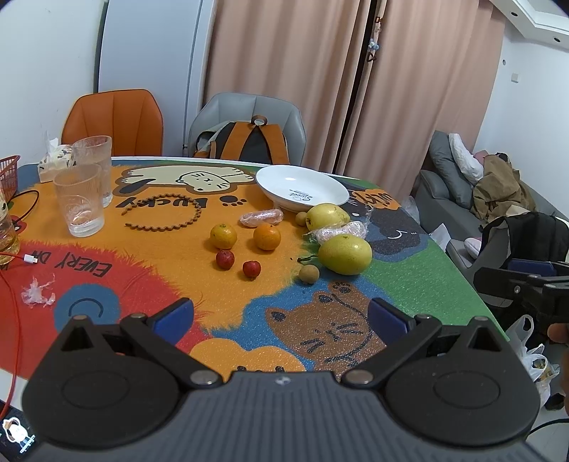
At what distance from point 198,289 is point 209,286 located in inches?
0.62

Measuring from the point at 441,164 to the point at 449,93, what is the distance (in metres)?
0.64

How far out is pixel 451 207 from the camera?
1797mm

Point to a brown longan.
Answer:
(308, 274)

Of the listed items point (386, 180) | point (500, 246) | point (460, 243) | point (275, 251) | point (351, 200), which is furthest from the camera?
point (386, 180)

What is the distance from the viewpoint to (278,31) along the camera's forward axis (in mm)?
1293

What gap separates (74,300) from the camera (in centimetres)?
24.8

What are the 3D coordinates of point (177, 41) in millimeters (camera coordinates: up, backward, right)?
(888, -892, -476)

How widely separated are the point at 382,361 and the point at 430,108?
230.5 cm

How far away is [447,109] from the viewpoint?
1766mm

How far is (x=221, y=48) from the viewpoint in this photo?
130.3 cm

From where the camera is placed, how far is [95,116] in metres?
0.86

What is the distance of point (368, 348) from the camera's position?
287 millimetres

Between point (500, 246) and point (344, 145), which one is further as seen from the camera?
point (344, 145)

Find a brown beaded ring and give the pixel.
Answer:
[166, 215]

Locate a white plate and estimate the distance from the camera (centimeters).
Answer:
[302, 188], 61.0 centimeters

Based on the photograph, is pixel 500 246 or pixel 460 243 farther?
pixel 460 243

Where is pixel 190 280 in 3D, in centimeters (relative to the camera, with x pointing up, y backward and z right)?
(-5.7, -32.8, -11.9)

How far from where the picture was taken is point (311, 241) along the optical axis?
42.3 centimetres

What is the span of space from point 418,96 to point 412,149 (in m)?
0.46
